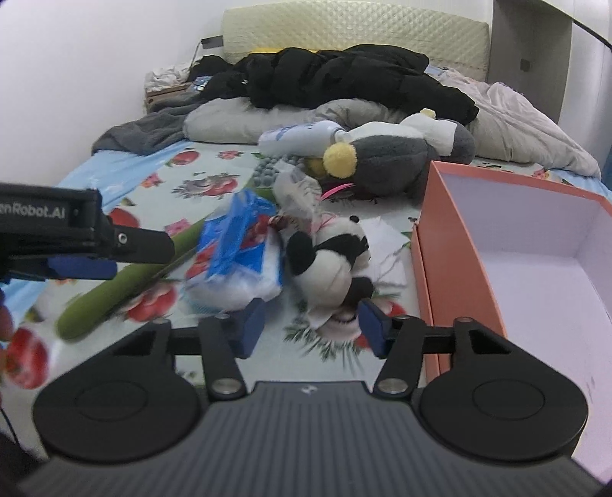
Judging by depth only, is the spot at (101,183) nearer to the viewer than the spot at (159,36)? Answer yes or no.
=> Yes
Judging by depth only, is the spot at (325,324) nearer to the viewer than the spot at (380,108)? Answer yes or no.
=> Yes
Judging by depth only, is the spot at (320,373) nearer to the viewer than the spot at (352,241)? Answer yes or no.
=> Yes
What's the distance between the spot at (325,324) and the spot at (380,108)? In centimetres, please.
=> Approximately 49.5 centimeters
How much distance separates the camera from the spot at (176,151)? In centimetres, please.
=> Approximately 63.6 centimeters
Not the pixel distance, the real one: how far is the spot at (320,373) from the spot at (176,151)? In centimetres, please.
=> Approximately 63.0 centimeters
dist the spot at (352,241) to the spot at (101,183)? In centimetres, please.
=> Approximately 60.0 centimeters
